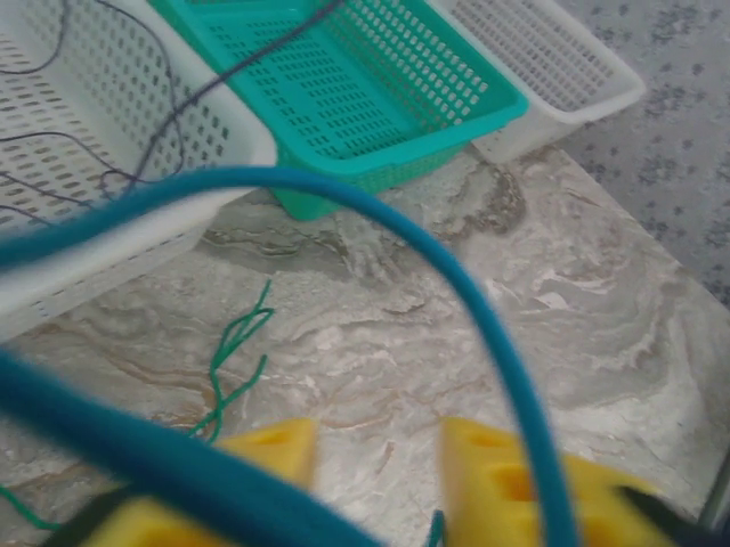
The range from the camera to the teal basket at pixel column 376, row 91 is 0.51m.
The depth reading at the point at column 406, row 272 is 0.39m.
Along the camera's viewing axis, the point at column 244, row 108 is 0.28m out.
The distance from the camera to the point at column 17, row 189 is 0.30m.
